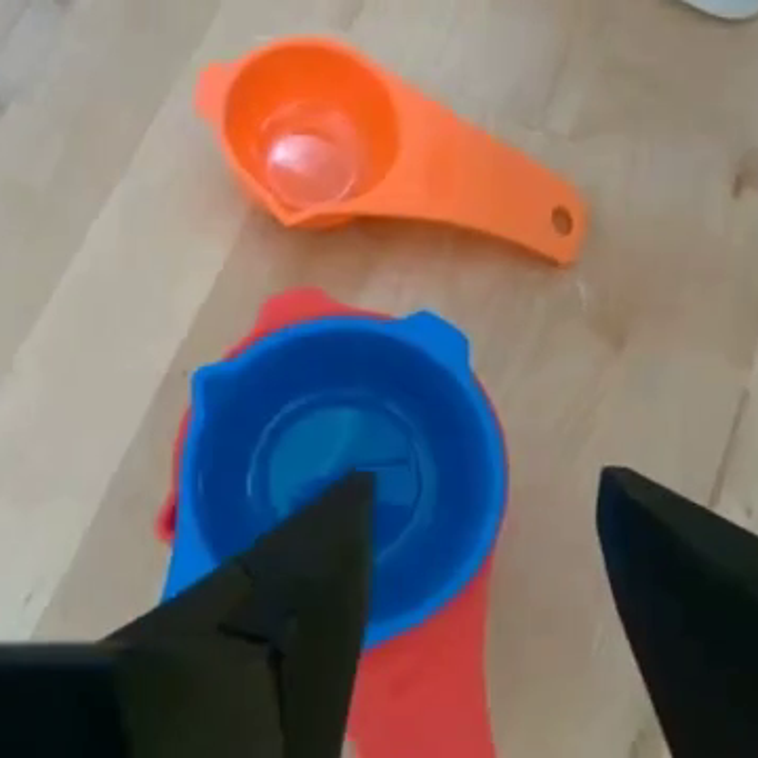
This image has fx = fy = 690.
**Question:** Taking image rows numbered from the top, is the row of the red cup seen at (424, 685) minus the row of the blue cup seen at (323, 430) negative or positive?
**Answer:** Positive

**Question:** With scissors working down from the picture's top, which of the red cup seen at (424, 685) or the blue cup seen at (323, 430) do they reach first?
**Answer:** The blue cup

